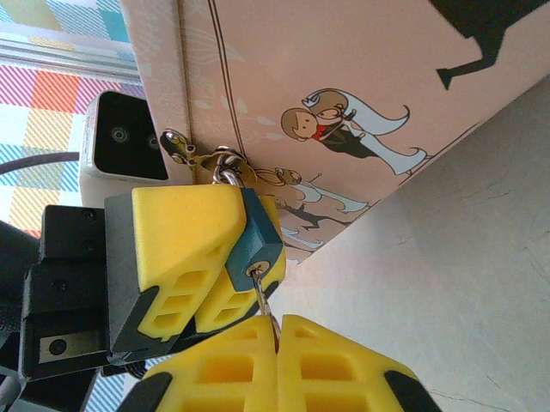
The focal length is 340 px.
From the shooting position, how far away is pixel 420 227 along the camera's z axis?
19.0cm

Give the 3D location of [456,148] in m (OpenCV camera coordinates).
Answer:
(0.093, -0.030, 0.168)

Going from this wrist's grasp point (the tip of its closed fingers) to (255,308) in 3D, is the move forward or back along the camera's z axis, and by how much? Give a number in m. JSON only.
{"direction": "forward", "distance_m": 0.053}

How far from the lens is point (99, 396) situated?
65.5cm

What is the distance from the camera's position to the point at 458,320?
6.13 inches

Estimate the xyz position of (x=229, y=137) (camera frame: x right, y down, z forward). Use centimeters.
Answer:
(-1.3, -2.2, 10.8)

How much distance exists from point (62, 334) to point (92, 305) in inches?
0.58

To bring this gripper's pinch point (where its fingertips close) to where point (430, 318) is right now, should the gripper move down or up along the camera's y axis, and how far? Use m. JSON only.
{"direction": "down", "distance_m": 0.023}

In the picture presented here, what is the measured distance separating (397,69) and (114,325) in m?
0.117

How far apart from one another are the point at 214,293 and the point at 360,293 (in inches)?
6.27

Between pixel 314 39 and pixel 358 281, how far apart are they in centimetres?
21.7

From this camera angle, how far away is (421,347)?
18.0 cm

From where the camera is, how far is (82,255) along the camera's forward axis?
0.143 meters

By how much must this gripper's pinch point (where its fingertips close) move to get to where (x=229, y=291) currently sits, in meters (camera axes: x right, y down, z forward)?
(-0.017, -0.005, 0.028)

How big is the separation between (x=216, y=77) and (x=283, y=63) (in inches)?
0.75

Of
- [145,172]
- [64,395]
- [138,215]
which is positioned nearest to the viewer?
[138,215]

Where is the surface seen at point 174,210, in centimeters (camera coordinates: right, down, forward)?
(-3.1, 0.1, 10.7)

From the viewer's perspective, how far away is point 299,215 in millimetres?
148

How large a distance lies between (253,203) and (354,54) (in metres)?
0.054

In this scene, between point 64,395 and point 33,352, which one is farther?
point 64,395

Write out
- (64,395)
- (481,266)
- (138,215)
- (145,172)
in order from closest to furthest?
(138,215)
(481,266)
(145,172)
(64,395)

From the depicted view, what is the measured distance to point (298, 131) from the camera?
0.317 ft

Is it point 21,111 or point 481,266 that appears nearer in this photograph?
point 481,266

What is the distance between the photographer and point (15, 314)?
0.596 feet

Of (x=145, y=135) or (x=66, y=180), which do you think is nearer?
(x=145, y=135)

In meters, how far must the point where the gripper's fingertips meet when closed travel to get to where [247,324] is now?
0.013

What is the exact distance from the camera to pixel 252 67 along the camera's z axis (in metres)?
0.080
